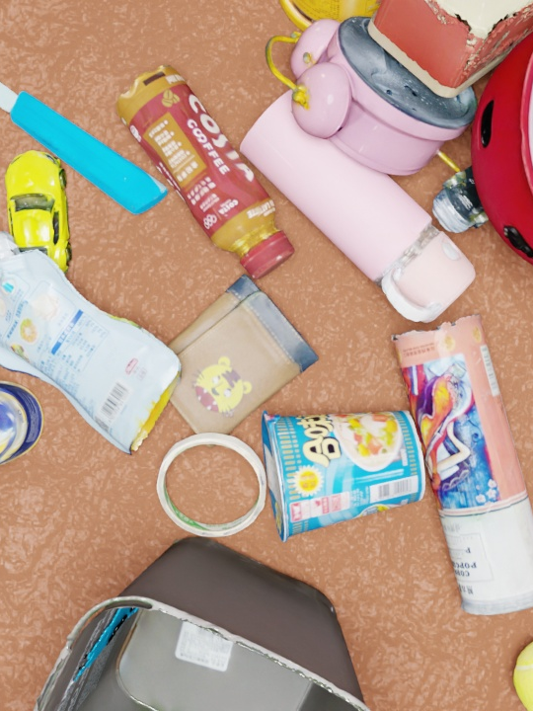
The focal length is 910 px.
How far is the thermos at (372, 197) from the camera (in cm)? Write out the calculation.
Edge pixels: (263, 112), (452, 303)
Actual size across the view ≈ 20.2 cm
Apparent size = √((452 - 263)² + (303 - 112)²) = 269 px
Depth = focal length × actual size / apparent size = 910 × 20.2 / 269 = 68.3 cm
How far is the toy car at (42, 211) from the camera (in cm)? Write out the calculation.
Edge pixels: (55, 156), (63, 272)
Actual size across the view ≈ 9.3 cm
Apparent size = √((63 - 55)² + (272 - 156)²) = 116 px
Depth = focal length × actual size / apparent size = 910 × 9.3 / 116 = 73.0 cm
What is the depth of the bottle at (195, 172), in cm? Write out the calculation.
Edge pixels: (137, 77), (277, 266)
Actual size across the view ≈ 18.3 cm
Apparent size = √((277 - 137)² + (266 - 77)²) = 235 px
Depth = focal length × actual size / apparent size = 910 × 18.3 / 235 = 70.9 cm
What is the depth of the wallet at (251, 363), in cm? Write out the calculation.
Edge pixels: (173, 406), (283, 314)
Actual size across the view ≈ 11.4 cm
Apparent size = √((283 - 173)² + (406 - 314)²) = 143 px
Depth = focal length × actual size / apparent size = 910 × 11.4 / 143 = 72.5 cm
